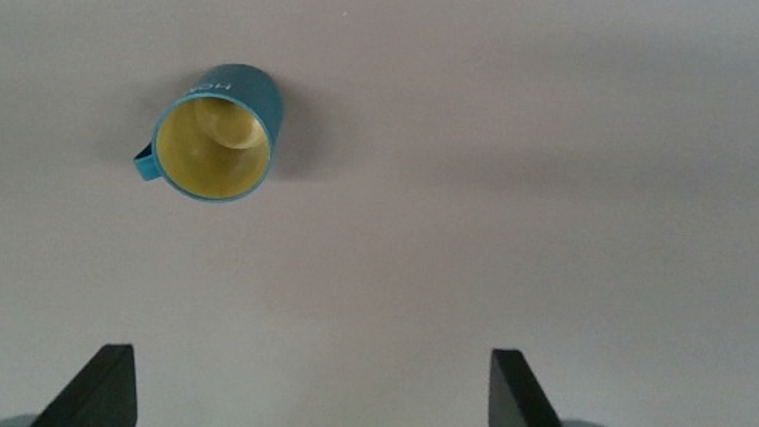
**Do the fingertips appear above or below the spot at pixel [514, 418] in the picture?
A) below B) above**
B

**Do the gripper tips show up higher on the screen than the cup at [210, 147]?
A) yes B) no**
B

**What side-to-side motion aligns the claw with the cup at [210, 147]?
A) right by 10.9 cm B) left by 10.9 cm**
B

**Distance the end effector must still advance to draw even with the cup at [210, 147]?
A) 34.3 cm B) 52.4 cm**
A

